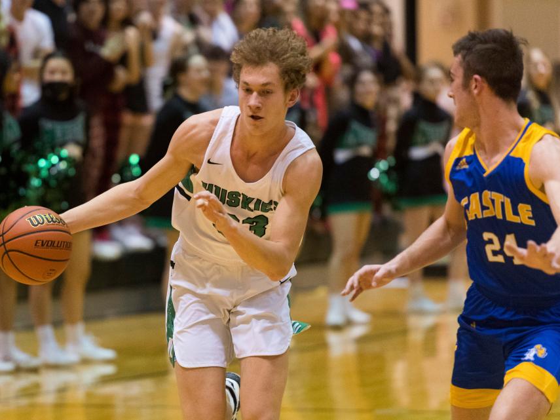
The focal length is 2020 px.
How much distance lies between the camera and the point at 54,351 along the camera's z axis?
46.9 feet

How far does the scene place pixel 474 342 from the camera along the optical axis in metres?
7.49

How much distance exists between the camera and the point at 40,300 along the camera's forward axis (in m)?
14.2

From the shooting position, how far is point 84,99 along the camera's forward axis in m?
17.1

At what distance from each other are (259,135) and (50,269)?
95 cm

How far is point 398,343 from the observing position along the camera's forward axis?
1618cm

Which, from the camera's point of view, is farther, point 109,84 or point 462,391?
point 109,84

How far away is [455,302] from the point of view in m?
19.2

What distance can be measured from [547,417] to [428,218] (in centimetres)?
813

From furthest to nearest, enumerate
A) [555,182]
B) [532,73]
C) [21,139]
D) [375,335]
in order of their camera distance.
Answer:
1. [532,73]
2. [375,335]
3. [21,139]
4. [555,182]

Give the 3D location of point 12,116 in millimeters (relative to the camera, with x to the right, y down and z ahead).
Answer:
(-2061, -723, 15570)

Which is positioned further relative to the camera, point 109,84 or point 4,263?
point 109,84

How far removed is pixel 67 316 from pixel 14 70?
2.01 m

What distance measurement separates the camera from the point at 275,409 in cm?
745

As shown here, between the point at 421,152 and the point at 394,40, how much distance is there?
21.8 ft

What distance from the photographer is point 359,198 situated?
17.9 m

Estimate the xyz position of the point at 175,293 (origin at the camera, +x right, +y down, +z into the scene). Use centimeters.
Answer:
(-41, 33, 801)

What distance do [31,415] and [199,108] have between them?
5.02 metres

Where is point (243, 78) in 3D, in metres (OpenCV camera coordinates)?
(-0.13, -0.47, 7.27)

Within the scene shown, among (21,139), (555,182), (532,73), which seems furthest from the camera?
(532,73)

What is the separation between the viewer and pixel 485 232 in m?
7.42

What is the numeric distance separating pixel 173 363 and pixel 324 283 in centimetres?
1458

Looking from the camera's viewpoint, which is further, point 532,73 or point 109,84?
point 532,73
